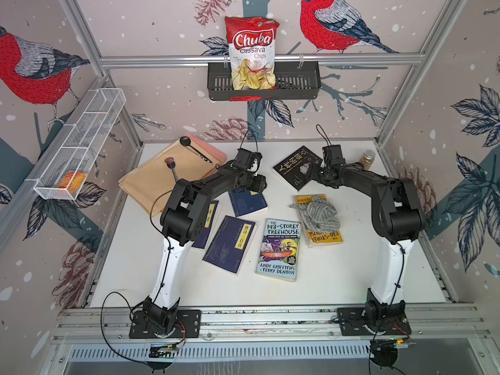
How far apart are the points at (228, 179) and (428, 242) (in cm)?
80.9
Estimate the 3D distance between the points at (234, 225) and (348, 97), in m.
0.751
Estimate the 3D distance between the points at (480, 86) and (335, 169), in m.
0.471
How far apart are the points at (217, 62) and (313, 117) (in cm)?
51.9
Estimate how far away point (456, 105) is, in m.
0.823
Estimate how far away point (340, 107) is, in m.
1.176
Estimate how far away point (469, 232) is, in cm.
79.5
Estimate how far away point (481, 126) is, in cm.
73.9
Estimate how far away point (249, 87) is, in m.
0.878
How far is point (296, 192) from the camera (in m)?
1.042
